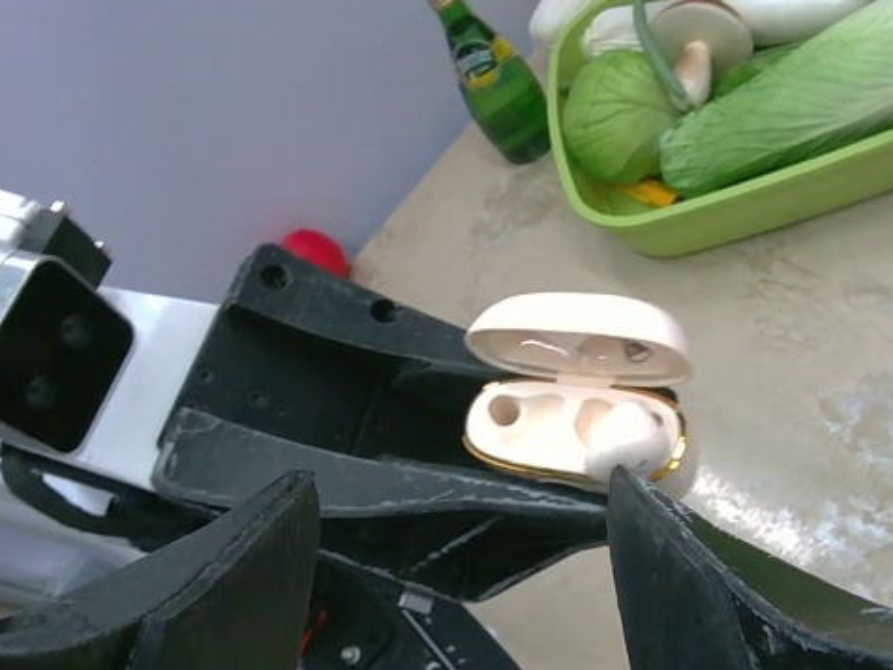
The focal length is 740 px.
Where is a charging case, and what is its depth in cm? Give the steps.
Position in the image: (588, 355)
Endpoints: (579, 487), (583, 293)
Span in the image = √((583 - 579)² + (487 - 293)²) = 194 px
Physical span ≈ 4.3 cm
Depth = focal length · physical span / span in the image = 740 · 4.3 / 194 = 16.4 cm
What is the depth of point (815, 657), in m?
0.060
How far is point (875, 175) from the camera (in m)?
0.487
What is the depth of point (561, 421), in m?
0.168
